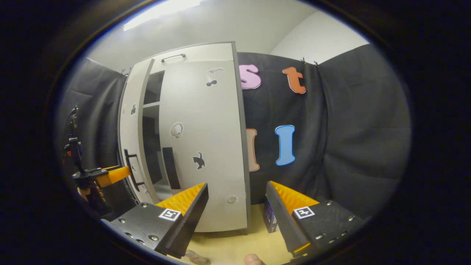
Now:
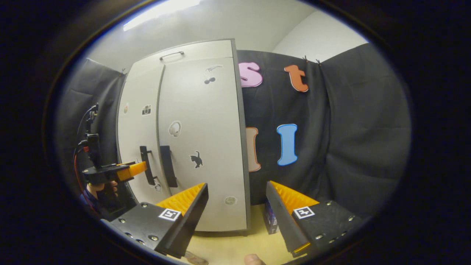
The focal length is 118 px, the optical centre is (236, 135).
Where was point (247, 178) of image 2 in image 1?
[247, 178]
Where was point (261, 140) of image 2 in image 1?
[260, 141]
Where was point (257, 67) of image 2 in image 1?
[255, 70]
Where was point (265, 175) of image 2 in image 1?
[264, 175]
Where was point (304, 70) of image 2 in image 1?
[302, 72]
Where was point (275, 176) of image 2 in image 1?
[274, 176]
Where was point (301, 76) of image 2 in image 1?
[299, 78]
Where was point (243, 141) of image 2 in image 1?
[244, 142]
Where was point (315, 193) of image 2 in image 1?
[313, 193]
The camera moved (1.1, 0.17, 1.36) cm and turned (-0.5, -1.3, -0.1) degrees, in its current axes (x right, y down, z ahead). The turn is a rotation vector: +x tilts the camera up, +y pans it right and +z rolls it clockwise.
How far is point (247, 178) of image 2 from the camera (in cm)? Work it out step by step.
Match in image 1: (247, 178)
Lens distortion: too large to triangulate
Depth: about 36.2 cm
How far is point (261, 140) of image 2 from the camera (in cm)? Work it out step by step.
Match in image 1: (260, 141)
Lens distortion: small
With the camera's turn undone = (260, 141) rotated by (0.5, 1.3, 0.1) degrees = (263, 140)
Shift in x = 263 - 261 = 2 px, too small to triangulate
Depth: about 71.2 cm
